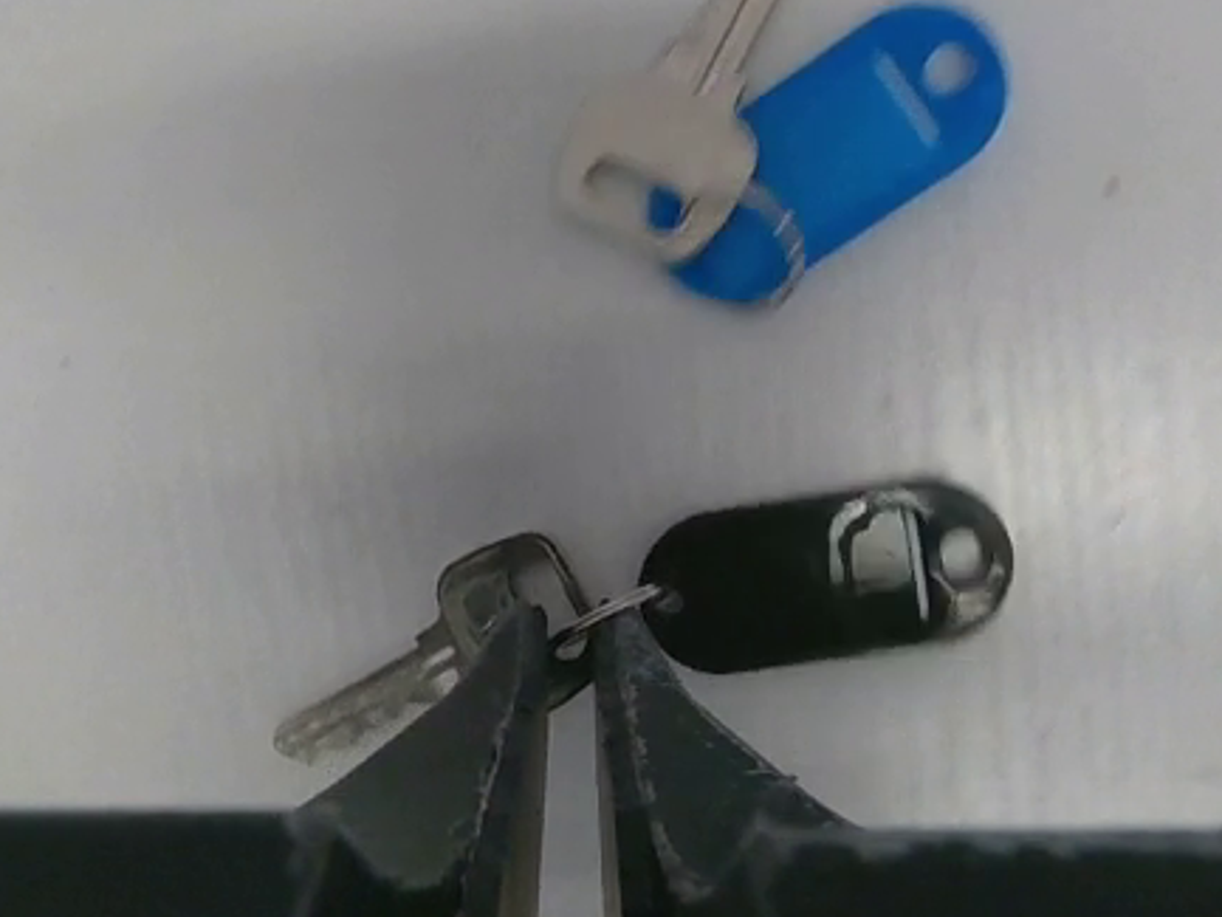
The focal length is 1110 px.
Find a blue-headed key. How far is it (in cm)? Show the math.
Pixel: (876, 119)
Endpoints: (779, 84), (879, 220)
Size in the image = √((879 − 779)² + (220 − 84)²) = 169 px
Physical size ≈ 2.1 cm
Distance from the camera = focal length × physical size / size in the image = 1110 × 2.1 / 169 = 13.8 cm
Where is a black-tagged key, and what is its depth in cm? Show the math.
Pixel: (825, 577)
Endpoints: (650, 604), (1007, 546)
Size in the image = √((1007 − 650)² + (604 − 546)²) = 362 px
Physical size ≈ 4.7 cm
Distance from the camera = focal length × physical size / size in the image = 1110 × 4.7 / 362 = 14.4 cm
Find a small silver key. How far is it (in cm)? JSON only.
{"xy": [481, 585], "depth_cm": 15.3}
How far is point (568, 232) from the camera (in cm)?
14.7
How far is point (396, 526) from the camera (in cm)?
15.6
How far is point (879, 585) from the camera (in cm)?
14.5
